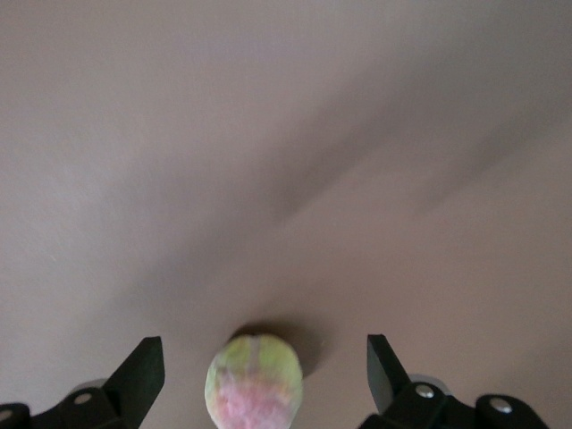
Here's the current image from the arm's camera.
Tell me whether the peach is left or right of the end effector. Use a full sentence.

The lateral correction needed for the peach is to the left.

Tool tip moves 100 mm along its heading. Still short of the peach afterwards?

no

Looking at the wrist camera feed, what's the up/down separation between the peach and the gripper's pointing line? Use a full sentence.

From the hand camera's perspective, the peach is offset from the gripper centerline by 56 mm down.

